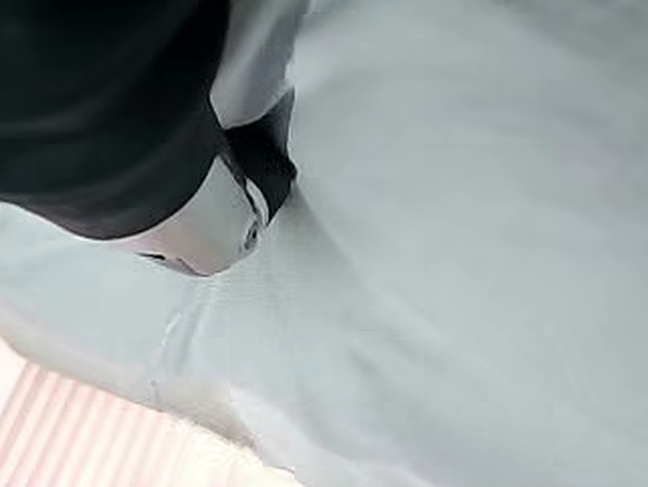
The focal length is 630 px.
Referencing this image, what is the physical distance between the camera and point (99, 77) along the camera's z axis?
7.1 cm

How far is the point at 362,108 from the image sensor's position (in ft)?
0.461

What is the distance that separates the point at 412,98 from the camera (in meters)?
0.140

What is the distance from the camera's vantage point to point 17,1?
0.201 feet

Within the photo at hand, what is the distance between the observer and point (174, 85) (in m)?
0.091

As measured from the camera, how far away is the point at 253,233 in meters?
0.127

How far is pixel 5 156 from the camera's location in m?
0.079

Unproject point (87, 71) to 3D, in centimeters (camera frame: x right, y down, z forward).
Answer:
(-2.6, -1.9, 7.0)

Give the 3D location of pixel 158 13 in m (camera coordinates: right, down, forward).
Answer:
(-0.019, -0.026, 0.072)

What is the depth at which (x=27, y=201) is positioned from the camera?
8.7cm

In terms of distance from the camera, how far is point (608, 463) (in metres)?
0.174
